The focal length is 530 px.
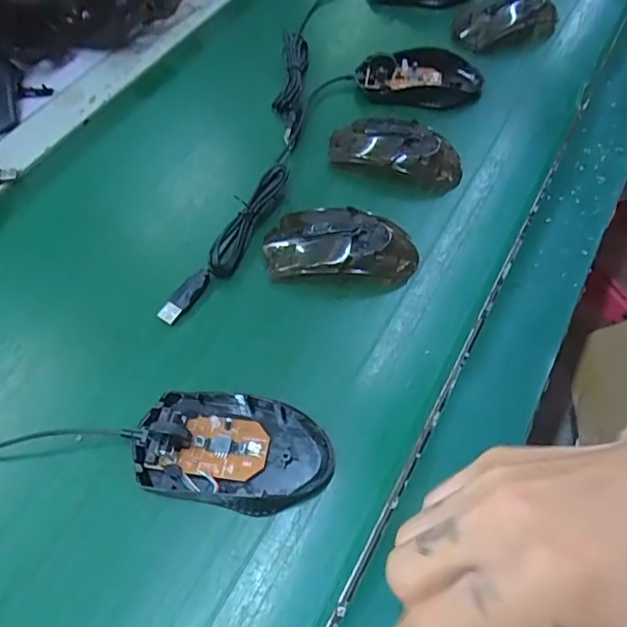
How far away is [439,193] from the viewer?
1.397ft

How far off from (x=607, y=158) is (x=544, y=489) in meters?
0.355

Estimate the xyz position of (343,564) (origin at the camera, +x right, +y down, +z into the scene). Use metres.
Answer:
(0.016, 0.137, 0.290)

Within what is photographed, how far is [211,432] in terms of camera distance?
31.8 centimetres

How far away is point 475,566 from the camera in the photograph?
0.176m

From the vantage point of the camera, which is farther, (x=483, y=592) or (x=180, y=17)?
(x=180, y=17)

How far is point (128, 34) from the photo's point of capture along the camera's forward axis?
57.4cm

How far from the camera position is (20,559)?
0.956 feet

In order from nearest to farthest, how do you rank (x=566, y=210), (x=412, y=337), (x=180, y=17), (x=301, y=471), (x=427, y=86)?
(x=301, y=471), (x=412, y=337), (x=566, y=210), (x=427, y=86), (x=180, y=17)

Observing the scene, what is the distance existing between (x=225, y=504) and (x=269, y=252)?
17.8 cm

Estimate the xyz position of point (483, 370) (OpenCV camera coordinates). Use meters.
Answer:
(0.111, 0.037, 0.349)

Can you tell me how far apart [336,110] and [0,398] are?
14.07 inches

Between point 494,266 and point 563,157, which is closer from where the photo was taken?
point 494,266

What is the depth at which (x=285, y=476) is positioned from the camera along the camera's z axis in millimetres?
310

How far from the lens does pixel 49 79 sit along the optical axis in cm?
53.2

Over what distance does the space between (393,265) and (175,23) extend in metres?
0.406

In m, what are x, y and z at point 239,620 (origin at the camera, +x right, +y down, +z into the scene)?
(-0.038, 0.158, 0.273)

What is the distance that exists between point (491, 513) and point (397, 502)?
12.6cm

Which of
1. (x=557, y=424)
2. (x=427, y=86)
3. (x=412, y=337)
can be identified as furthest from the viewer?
(x=557, y=424)

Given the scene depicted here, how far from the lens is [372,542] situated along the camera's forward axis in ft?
0.964

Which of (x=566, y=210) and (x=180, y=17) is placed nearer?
(x=566, y=210)

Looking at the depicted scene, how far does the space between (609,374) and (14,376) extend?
2.575ft

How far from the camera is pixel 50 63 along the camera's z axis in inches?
21.59
